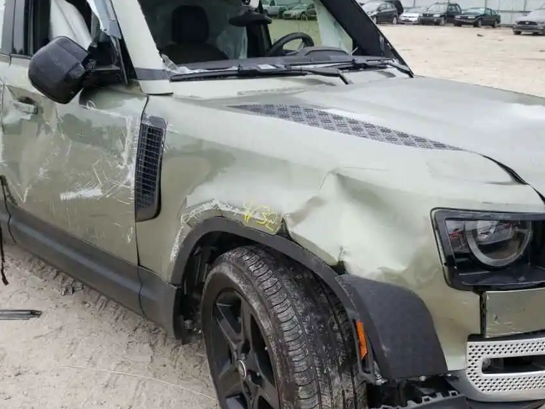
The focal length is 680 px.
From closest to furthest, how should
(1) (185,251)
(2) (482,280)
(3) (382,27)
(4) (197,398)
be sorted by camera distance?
(2) (482,280) → (1) (185,251) → (4) (197,398) → (3) (382,27)

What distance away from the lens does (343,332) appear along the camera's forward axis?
221 cm

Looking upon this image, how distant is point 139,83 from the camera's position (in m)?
2.91

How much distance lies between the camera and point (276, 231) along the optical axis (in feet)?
7.31

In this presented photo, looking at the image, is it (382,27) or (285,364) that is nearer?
(285,364)

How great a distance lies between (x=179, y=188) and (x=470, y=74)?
1412cm

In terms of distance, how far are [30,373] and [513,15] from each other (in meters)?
46.5

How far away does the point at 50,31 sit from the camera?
3.54 meters

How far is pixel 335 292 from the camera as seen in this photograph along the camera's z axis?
6.74 ft

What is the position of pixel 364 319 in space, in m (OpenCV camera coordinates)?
(0.26, 0.33, 1.97)

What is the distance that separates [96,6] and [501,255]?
2.10 metres

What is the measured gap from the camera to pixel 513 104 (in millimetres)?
2905

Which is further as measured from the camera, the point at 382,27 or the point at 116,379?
the point at 382,27

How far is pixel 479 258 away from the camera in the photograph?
6.52 ft

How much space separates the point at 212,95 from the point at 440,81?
124 centimetres

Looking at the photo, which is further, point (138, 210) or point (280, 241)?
point (138, 210)

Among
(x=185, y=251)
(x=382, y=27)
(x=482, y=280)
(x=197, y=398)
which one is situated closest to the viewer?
(x=482, y=280)

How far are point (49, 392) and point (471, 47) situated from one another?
22.9 m

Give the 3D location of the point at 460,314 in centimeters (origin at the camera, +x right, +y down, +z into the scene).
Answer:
(54, 31, 196)

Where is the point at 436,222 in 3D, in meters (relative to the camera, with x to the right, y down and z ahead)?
(0.47, 0.05, 1.95)

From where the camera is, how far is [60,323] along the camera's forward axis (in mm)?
3885

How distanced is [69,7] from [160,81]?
0.84m

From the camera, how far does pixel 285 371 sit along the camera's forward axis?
2231 mm
